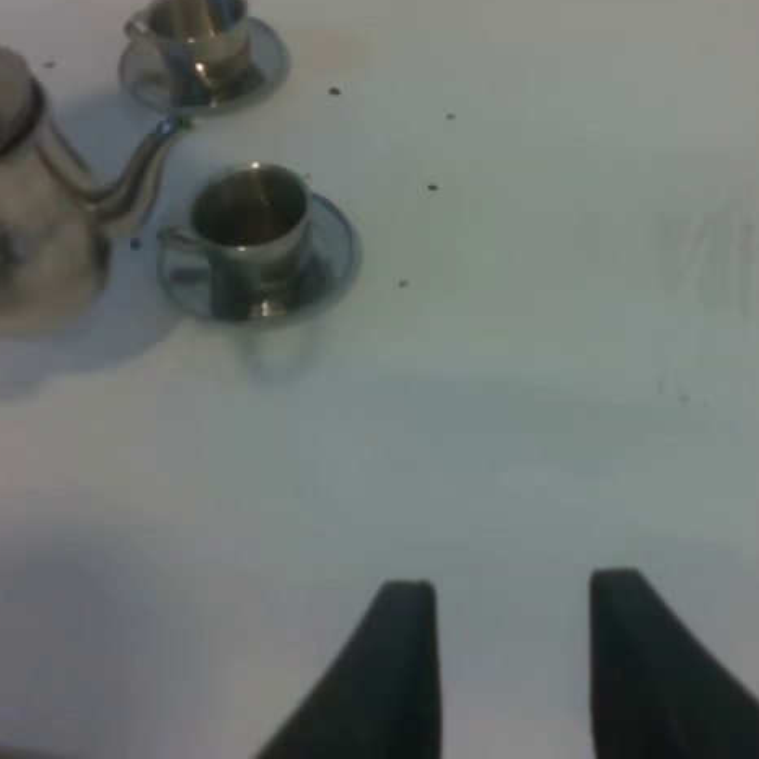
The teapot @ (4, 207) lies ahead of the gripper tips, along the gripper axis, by 0.270 m.
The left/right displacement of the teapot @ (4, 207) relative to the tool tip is 0.167 m left.
